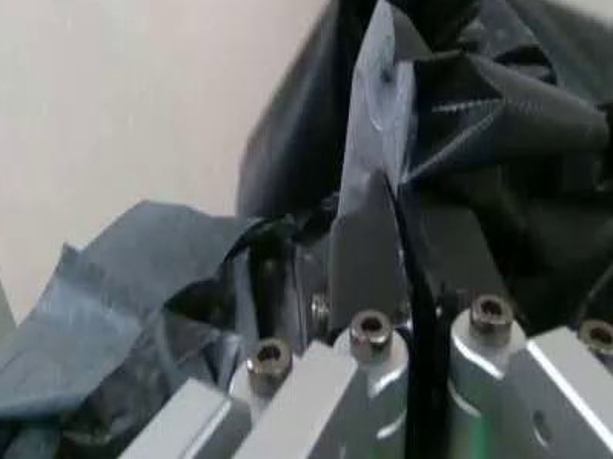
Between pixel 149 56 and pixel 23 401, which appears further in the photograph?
pixel 149 56

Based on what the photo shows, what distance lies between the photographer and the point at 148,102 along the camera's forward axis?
493 mm

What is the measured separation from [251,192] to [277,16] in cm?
13.0

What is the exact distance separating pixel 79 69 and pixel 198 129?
0.150 metres

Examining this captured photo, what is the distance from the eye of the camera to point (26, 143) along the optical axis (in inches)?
23.09

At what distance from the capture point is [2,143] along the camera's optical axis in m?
0.605

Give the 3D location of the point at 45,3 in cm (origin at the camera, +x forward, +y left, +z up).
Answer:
(51.7, 26.8, 17.4)

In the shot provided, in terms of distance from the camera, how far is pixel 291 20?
0.403 meters

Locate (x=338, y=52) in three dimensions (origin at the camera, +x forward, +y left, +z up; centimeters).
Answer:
(32.2, -2.1, 8.7)

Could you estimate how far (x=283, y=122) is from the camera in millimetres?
337

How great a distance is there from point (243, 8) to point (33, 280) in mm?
414

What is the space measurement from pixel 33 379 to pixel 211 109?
283 mm

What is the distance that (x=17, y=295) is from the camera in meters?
0.673

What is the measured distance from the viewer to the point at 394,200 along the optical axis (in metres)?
0.124

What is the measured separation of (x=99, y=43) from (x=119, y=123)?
61mm

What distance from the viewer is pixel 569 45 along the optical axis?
10.54 inches

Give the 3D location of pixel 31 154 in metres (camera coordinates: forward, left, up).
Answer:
(0.588, 0.315, 0.066)

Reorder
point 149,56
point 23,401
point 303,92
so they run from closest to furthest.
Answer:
point 23,401 < point 303,92 < point 149,56

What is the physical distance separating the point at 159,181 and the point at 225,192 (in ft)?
0.260

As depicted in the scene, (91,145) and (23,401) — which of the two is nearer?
(23,401)

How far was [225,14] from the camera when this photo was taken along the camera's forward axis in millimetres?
430

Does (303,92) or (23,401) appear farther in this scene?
(303,92)

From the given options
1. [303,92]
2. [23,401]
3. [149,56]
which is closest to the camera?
[23,401]
